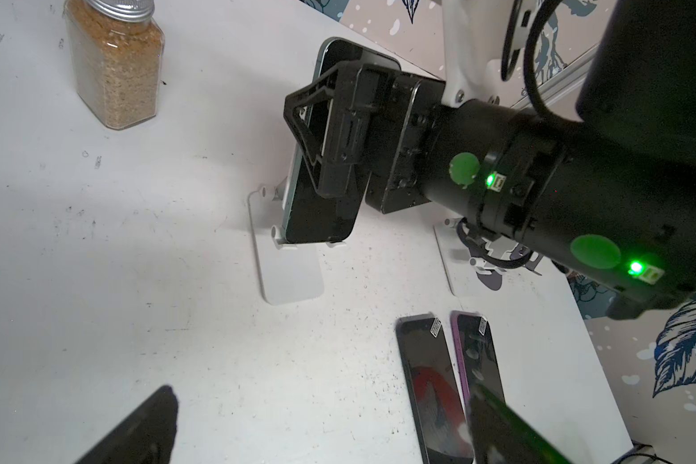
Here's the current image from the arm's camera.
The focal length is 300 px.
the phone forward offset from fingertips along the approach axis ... 7 inches
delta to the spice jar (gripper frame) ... left 6 inches, up 4 inches, forward 7 inches
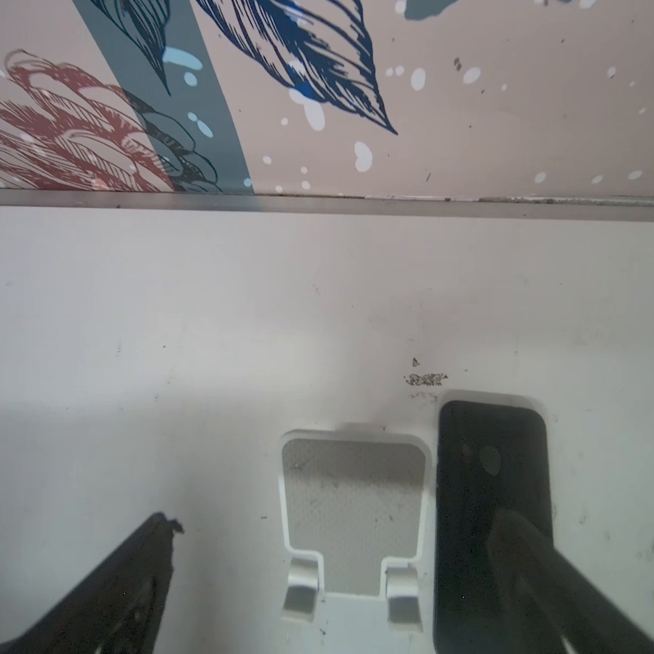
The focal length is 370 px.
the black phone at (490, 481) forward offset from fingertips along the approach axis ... 4 inches
